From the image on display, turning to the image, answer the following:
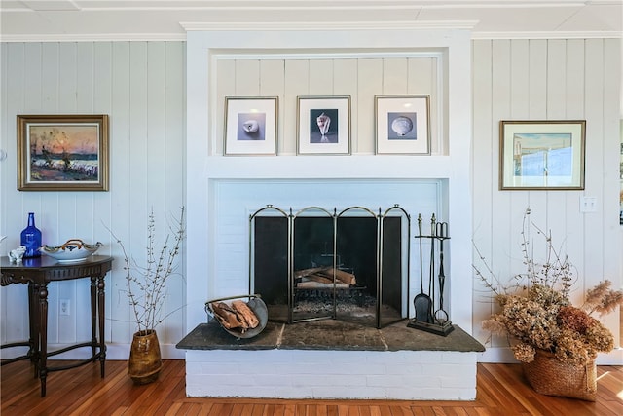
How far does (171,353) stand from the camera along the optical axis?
2.36 metres

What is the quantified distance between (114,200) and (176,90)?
35.8 inches

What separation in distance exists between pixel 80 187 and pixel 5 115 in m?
0.77

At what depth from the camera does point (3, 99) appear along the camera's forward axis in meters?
2.35

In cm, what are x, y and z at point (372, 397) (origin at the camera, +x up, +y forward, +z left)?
(-110, 188, -35)

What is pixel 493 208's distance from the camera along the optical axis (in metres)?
2.33

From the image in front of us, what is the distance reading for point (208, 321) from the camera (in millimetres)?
2205

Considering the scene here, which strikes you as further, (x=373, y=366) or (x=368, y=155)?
(x=368, y=155)

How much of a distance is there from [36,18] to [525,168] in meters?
3.46

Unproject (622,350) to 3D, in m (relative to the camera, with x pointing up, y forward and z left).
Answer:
(-1.01, 2.31, -2.21)

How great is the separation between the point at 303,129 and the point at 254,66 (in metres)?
0.58

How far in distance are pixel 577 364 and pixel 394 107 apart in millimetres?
1918

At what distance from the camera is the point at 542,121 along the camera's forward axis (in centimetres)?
230

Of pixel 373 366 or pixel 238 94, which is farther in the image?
pixel 238 94

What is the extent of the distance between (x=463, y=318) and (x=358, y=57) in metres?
1.95

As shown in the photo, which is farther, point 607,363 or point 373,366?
point 607,363

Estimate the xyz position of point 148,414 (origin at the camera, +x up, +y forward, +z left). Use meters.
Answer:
(-1.11, 1.76, 0.88)

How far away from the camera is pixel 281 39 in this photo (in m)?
2.23

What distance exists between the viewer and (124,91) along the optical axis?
7.69 ft

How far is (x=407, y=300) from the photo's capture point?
2.29 meters

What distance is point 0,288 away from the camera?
93.6 inches
